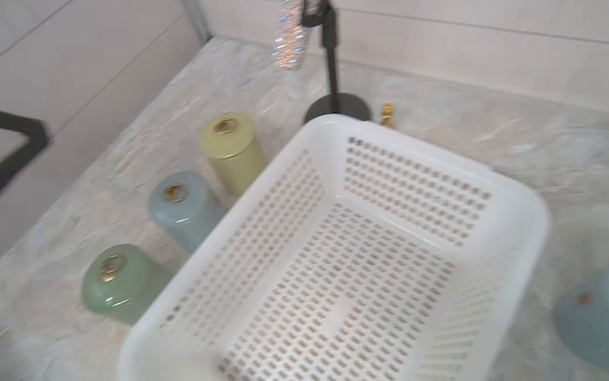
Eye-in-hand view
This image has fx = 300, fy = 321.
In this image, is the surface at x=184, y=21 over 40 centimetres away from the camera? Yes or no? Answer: yes
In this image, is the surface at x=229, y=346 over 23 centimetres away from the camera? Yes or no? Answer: yes
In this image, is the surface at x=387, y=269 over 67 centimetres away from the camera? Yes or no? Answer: no
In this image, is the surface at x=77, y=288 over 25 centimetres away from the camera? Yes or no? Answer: yes
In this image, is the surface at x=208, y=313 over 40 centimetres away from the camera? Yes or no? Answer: no
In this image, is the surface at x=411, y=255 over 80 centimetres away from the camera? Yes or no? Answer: no
